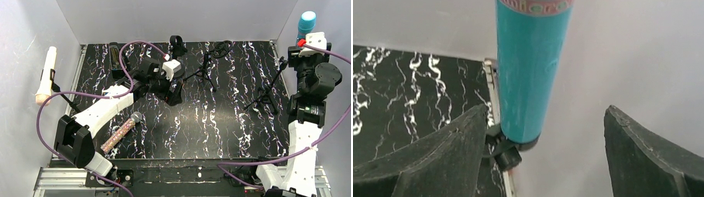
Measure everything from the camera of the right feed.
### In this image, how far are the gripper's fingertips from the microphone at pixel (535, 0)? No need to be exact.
~0.06 m.

